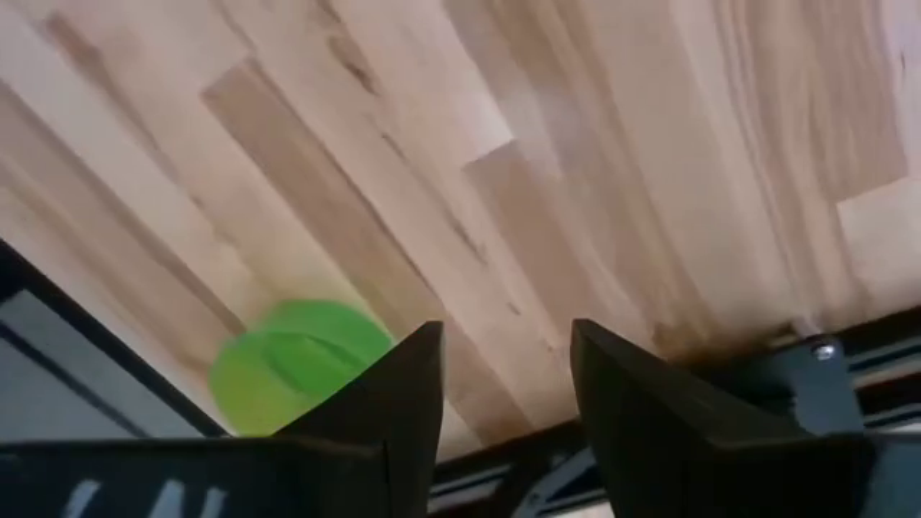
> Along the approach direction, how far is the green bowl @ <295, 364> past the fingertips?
7.7in.
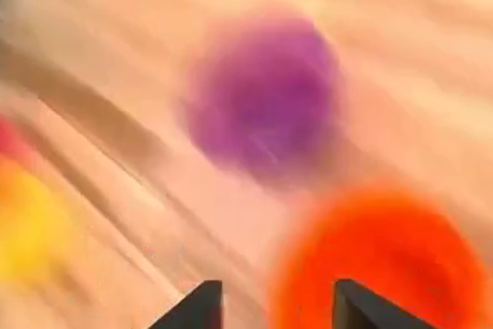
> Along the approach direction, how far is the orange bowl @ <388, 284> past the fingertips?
7.2in.
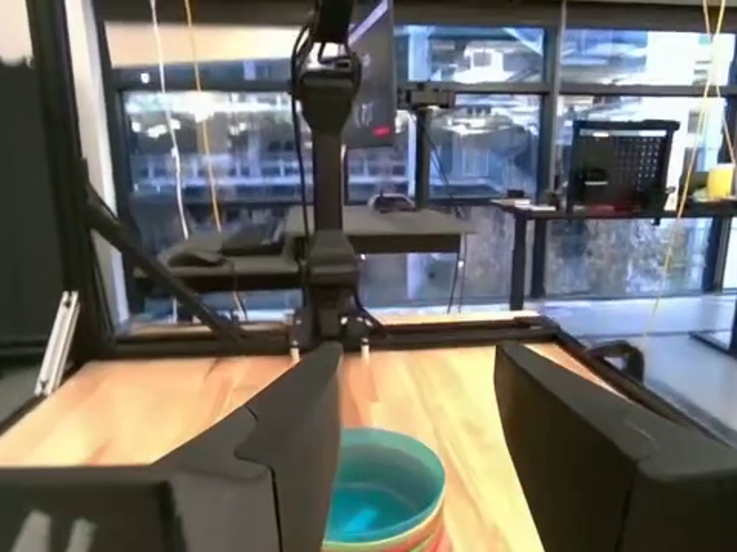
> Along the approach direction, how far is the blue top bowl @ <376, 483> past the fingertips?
7.8in.
